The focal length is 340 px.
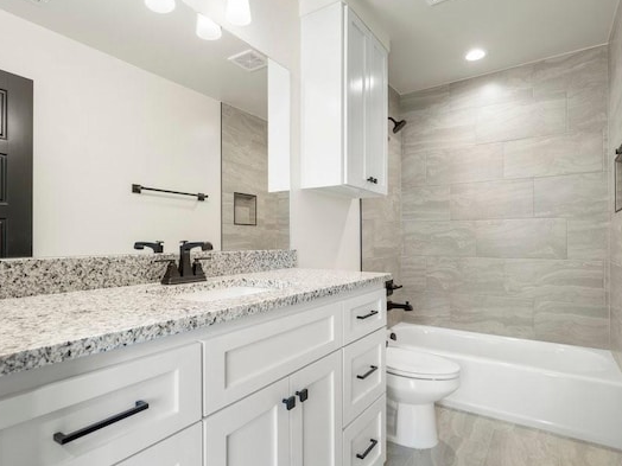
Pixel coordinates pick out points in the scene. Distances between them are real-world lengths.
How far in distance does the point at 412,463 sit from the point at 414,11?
2.51 meters

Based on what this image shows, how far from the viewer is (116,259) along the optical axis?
113 cm

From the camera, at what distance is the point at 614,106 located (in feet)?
6.98

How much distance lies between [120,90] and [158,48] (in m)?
0.26

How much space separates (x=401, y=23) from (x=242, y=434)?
2.37 meters

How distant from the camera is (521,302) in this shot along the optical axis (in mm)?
2597

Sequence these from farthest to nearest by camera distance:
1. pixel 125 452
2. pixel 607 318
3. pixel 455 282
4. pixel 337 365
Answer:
1. pixel 455 282
2. pixel 607 318
3. pixel 337 365
4. pixel 125 452

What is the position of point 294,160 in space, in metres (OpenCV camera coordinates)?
(-0.09, -0.40, 1.89)

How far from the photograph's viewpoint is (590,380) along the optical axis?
1.90 metres

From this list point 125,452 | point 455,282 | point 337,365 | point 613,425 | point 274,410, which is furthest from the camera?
point 455,282

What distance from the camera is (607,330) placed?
2312 mm

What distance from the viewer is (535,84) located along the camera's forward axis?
260 cm

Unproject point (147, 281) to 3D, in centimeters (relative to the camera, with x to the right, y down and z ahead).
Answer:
(-57, 17, 121)

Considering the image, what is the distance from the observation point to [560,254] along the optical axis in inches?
97.4

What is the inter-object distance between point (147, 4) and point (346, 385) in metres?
1.57

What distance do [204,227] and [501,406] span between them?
210 centimetres

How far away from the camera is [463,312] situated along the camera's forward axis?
2.82 m

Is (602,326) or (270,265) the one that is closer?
(270,265)

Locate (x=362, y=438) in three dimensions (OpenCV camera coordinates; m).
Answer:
(0.21, 0.84, 1.39)

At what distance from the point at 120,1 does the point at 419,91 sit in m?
2.55

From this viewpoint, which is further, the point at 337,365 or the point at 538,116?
the point at 538,116

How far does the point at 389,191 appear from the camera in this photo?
2.97 m

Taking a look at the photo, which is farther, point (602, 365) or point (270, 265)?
point (602, 365)
